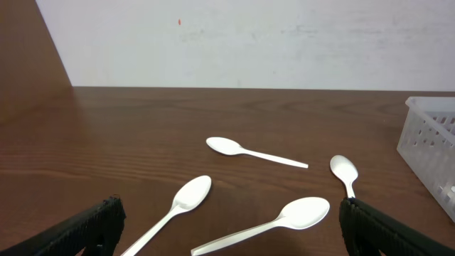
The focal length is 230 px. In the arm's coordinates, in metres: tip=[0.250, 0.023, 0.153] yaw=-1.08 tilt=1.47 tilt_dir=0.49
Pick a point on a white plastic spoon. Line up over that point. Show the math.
White plastic spoon: at (192, 194)
Going straight down, the gripper lands: below the picture
Offset right in the picture ~ -0.051 m
Offset up in the picture ~ 0.149 m
Picture right, in the arm's axes = (cos(yaw), sin(yaw)) = (cos(-1.08), sin(-1.08)) = (0.471, -0.882)
Picture up, in the arm's axes = (-sin(yaw), cos(yaw)) = (0.882, 0.471)
Move = offset right * picture right + offset up * picture up = -0.051 * (0.471, -0.882) + 0.149 * (0.882, 0.471) = (0.107, 0.115) m
Target = tip + move = (0.250, 0.023) + (0.107, 0.115) = (0.357, 0.138) m
Distance to move = sqrt(0.107**2 + 0.115**2) = 0.157 m
Already lined up (within 0.02 m)? 0.157 >= 0.02, so no
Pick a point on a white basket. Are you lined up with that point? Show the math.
White basket: at (425, 148)
Going straight down, the gripper lands: below the picture
Offset right in the picture ~ 0.259 m
Offset up in the picture ~ 0.180 m
Picture right, in the arm's axes = (cos(yaw), sin(yaw)) = (cos(-1.08), sin(-1.08)) = (0.471, -0.882)
Picture up, in the arm's axes = (-sin(yaw), cos(yaw)) = (0.882, 0.471)
Move = offset right * picture right + offset up * picture up = 0.259 * (0.471, -0.882) + 0.180 * (0.882, 0.471) = (0.281, -0.144) m
Target = tip + move = (0.250, 0.023) + (0.281, -0.144) = (0.531, -0.121) m
Distance to move = sqrt(0.281**2 + (-0.144)**2) = 0.316 m
Lined up (within 0.02 m)? 0.316 >= 0.02, so no
